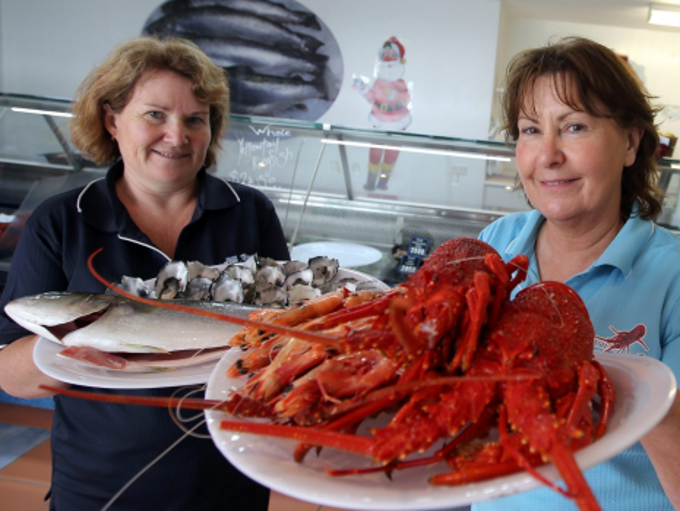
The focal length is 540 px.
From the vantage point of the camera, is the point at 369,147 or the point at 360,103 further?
the point at 360,103

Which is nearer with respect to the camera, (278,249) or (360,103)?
(278,249)

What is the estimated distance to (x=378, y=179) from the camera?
326 centimetres

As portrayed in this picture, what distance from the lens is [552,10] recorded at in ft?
23.0

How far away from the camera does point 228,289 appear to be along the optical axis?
4.89ft

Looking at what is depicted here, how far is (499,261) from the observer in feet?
3.13

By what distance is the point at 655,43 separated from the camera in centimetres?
760

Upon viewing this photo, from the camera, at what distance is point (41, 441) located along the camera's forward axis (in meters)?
3.52

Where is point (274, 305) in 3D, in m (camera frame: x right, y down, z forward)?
(-0.18, 0.14, 1.50)

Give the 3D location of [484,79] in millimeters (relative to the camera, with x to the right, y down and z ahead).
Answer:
(1732, -2096, 6413)

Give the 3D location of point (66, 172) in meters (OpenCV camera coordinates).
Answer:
(-1.74, -0.53, 3.56)

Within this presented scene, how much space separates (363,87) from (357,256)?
4.26m

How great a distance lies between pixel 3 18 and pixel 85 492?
7.37 metres

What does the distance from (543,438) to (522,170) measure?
2.78ft

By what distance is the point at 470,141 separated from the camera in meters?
2.85

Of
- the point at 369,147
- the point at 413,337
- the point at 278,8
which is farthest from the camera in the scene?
the point at 278,8

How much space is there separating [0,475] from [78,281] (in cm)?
234

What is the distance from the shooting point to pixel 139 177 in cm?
176

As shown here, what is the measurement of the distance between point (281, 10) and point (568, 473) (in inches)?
265

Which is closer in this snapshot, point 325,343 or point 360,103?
point 325,343

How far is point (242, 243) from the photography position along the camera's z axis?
1.85 metres

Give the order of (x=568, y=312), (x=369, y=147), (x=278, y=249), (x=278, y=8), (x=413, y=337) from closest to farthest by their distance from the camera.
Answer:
(x=413, y=337), (x=568, y=312), (x=278, y=249), (x=369, y=147), (x=278, y=8)

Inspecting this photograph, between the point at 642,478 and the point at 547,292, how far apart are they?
617mm
